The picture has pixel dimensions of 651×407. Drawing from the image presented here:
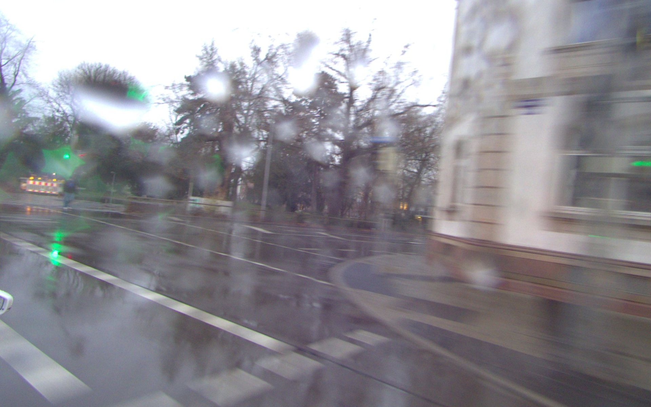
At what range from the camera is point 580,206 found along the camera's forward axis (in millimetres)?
7473

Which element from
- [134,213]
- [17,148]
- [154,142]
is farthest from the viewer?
[17,148]

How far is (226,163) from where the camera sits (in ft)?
107

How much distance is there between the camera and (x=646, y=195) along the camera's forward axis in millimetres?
6889

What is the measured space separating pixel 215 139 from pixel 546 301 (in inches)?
1226

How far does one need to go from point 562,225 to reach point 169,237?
35.8ft

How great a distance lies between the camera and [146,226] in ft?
66.4

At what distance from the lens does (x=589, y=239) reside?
7203mm

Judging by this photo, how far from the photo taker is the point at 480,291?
25.5ft

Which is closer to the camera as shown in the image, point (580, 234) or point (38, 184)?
point (580, 234)

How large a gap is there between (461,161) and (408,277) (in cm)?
427

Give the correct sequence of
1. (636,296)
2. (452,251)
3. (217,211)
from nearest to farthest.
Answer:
1. (636,296)
2. (452,251)
3. (217,211)

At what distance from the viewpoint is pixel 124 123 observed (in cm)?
5123

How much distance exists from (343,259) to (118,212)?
14609 mm

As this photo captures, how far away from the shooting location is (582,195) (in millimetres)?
7459

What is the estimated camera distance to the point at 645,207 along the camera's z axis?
688 centimetres

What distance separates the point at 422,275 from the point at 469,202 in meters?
2.23

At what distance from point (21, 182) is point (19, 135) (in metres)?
4.67

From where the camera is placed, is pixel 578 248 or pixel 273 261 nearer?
pixel 578 248

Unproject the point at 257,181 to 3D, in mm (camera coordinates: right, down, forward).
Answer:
(-8858, -3845, 42649)

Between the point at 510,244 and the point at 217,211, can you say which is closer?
the point at 510,244

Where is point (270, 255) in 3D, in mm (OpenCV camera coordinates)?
(-1702, 1237, 10136)

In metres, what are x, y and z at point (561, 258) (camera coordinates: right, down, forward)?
(5.18, 0.98, 7.39)
